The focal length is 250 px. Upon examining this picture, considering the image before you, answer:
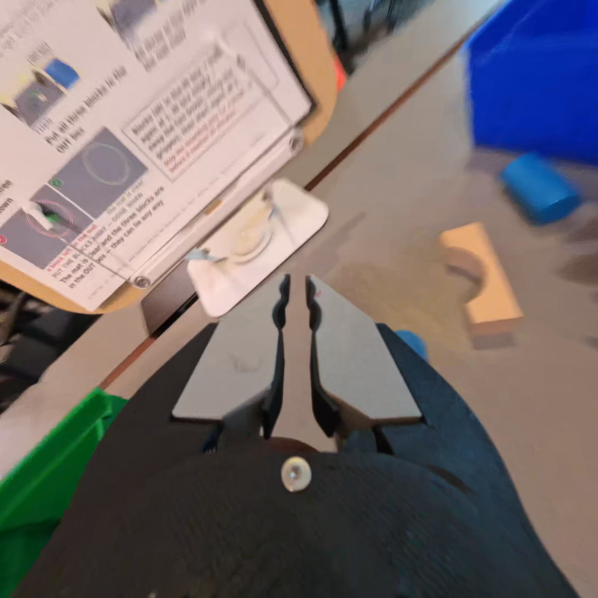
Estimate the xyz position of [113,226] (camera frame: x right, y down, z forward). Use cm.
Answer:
(-16.0, -6.3, 21.7)

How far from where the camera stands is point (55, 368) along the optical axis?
49.4 cm

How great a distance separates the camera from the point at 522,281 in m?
0.210

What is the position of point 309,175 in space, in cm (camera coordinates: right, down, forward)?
(1.7, -20.1, 40.7)

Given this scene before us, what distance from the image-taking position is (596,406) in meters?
0.160

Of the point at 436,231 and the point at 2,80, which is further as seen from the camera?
the point at 436,231

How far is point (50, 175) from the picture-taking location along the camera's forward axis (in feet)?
0.624

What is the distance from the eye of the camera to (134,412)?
0.065 meters

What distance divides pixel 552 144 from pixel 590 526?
293 millimetres

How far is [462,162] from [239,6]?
26.2cm

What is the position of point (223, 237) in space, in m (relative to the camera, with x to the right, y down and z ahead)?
(-0.128, -0.105, 0.427)

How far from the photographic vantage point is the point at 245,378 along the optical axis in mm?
74

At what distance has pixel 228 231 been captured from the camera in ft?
1.412

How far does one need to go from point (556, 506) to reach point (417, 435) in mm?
179

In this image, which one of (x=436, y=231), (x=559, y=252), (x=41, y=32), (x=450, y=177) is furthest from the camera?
(x=450, y=177)

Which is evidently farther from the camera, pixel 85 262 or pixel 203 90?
pixel 85 262

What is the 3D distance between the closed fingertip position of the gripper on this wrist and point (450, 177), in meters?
0.253

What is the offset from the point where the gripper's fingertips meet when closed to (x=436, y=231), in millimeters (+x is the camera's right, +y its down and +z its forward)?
(145, -56, 112)

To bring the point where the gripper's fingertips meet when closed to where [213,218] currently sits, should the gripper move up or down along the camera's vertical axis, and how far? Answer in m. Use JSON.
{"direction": "up", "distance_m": 0.058}

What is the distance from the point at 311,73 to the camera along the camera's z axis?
0.728ft

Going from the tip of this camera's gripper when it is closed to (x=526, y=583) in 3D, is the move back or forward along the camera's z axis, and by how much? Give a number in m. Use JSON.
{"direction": "back", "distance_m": 0.115}

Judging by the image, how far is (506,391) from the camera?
0.599 ft

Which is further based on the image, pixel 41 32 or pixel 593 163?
pixel 593 163

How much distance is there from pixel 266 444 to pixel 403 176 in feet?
1.133

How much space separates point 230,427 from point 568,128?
0.337 metres

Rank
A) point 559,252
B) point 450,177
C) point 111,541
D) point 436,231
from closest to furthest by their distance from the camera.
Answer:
point 111,541, point 559,252, point 436,231, point 450,177

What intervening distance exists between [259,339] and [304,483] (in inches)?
1.83
